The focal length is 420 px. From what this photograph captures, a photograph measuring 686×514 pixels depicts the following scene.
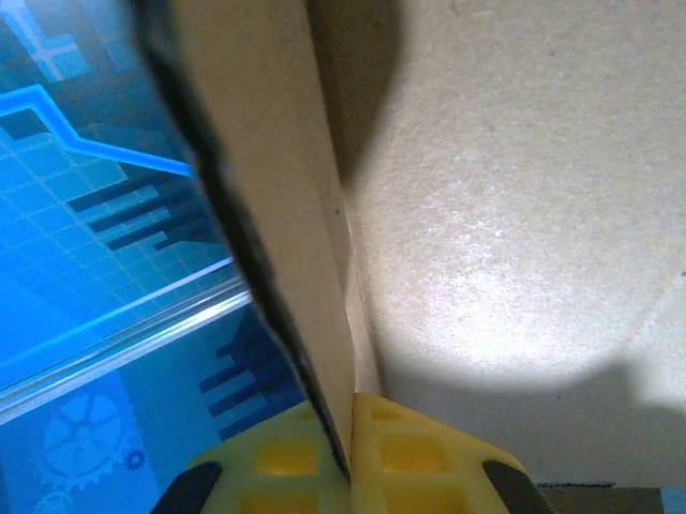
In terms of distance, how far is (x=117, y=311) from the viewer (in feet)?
2.10

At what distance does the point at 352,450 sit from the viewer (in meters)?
0.07

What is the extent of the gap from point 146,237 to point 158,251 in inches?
1.50

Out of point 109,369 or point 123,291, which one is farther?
point 109,369

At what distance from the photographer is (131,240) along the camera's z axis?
0.54m

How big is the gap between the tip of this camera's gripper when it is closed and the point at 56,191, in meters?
0.45

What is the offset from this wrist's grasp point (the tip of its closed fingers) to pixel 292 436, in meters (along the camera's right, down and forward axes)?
(-0.010, -0.004, -0.021)

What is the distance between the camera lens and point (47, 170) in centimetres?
40.0

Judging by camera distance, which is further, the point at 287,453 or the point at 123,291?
the point at 123,291

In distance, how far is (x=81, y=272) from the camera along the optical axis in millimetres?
535

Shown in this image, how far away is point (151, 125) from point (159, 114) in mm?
16

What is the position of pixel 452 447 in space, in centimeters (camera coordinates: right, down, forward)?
(1.8, 3.0, 6.8)

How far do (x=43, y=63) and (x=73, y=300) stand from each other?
13.65 inches

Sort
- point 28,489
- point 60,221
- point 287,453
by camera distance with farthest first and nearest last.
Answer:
point 28,489
point 60,221
point 287,453

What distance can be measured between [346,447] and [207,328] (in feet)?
2.35

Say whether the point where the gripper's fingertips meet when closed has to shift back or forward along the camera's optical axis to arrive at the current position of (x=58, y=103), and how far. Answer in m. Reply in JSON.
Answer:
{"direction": "forward", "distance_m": 0.262}

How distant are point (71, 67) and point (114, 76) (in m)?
0.03

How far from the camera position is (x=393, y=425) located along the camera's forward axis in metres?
0.07

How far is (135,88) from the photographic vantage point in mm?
378

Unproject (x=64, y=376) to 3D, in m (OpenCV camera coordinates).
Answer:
(-0.446, 0.184, 0.663)

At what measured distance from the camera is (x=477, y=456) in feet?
0.21

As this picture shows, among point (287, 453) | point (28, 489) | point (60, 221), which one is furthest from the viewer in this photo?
point (28, 489)

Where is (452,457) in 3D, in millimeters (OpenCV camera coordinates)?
(17, 31, 65)

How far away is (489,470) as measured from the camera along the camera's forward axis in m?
0.06

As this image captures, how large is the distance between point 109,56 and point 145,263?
1.015 feet

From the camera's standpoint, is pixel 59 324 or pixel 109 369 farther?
pixel 109 369

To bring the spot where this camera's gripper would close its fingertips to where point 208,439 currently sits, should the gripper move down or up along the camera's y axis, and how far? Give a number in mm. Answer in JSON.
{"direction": "down", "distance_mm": 244}
